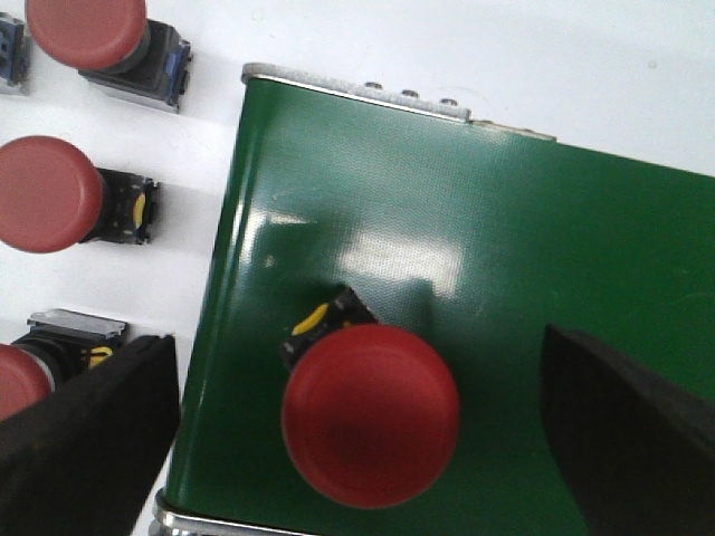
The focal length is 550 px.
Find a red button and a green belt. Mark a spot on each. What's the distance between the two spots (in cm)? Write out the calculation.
Red button: at (370, 415), depth: about 11.8 cm
Green belt: at (537, 257), depth: about 19.6 cm
Gap in the image plane: about 6.9 cm
Depth gap = 19.6 - 11.8 = 7.8 cm
Distance = sqrt(gap in the image plane^2 + depth gap^2) = sqrt(6.9^2 + 7.8^2) = 10.4 cm
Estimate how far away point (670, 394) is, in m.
0.08
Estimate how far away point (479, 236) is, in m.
0.19
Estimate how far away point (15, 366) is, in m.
0.18
